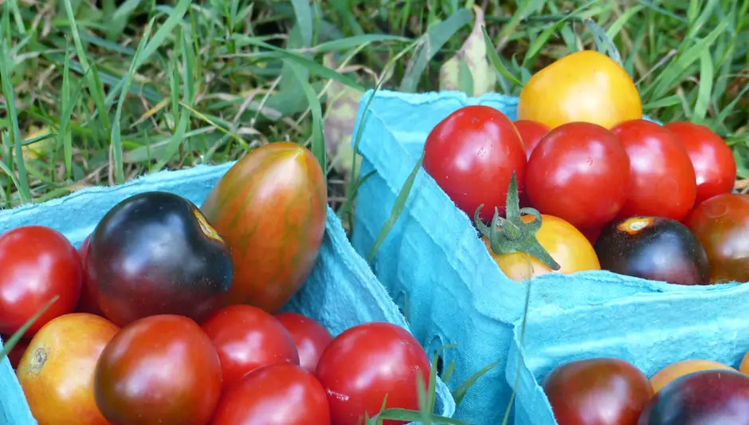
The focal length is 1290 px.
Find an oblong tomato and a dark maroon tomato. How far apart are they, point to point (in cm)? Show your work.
Oblong tomato: pixel (270, 222), depth ≈ 34.0 cm
Dark maroon tomato: pixel (158, 260), depth ≈ 31.5 cm
Difference across the image ≈ 2.7 cm
Depth difference = 34.0 - 31.5 = 2.5 cm
Total distance = √(difference across the image² + depth difference²) = √(2.7² + 2.5²) = 3.7 cm
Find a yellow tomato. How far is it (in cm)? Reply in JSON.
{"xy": [580, 92], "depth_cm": 39.6}
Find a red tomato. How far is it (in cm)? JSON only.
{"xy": [476, 158], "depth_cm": 35.5}
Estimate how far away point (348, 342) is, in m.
0.316
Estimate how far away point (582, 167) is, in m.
0.351
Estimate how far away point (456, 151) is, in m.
0.358
